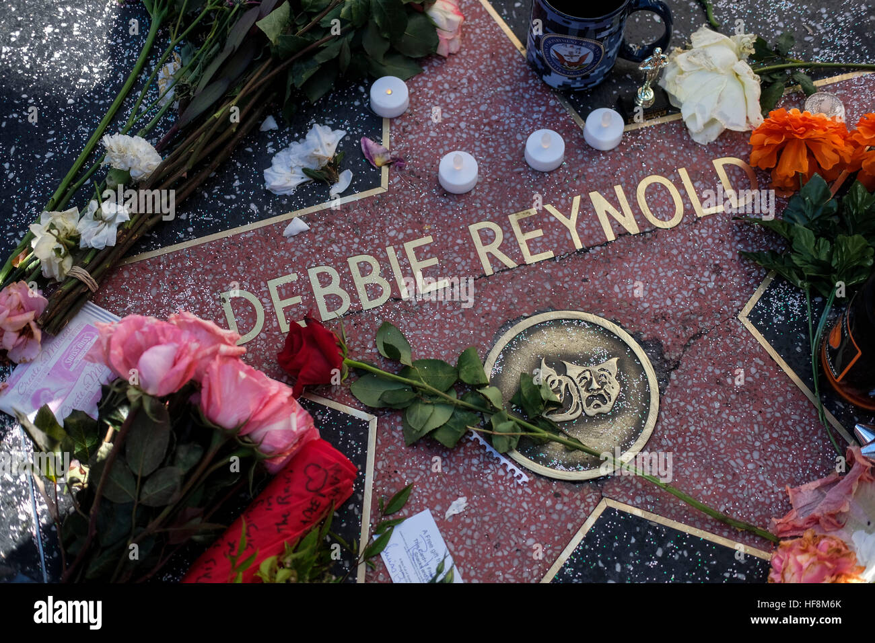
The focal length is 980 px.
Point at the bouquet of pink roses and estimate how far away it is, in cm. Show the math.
Position in the image: (163, 444)
Edge pixels: (64, 580), (239, 346)
Size in pixels = sqrt((239 - 64)^2 + (580 - 346)^2) = 292 px
Physical size ≈ 23.8 cm
Depth = focal length * physical size / size in pixels = 980 * 23.8 / 292 = 79.9 cm
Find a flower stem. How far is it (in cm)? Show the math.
Position in the image: (571, 445)
Edge pixels: (346, 358), (777, 540)
Size in pixels = sqrt((777 - 346)^2 + (540 - 358)^2) = 468 px
Physical size ≈ 42.0 cm
Depth = focal length * physical size / size in pixels = 980 * 42.0 / 468 = 87.9 cm
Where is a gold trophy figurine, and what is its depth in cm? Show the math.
Position in the image: (650, 77)
Edge pixels: (641, 106), (659, 47)
Size in pixels = sqrt((659 - 641)^2 + (106 - 47)^2) = 62 px
Physical size ≈ 6.1 cm
Depth = focal length * physical size / size in pixels = 980 * 6.1 / 62 = 96.4 cm
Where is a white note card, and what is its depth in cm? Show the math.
Position in the image: (417, 551)
Edge pixels: (403, 521), (431, 579)
Size in pixels = sqrt((431 - 403)^2 + (579 - 521)^2) = 64 px
Physical size ≈ 5.8 cm
Depth = focal length * physical size / size in pixels = 980 * 5.8 / 64 = 88.8 cm
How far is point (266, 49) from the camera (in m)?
0.982
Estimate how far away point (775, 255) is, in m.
0.955
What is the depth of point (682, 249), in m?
0.976
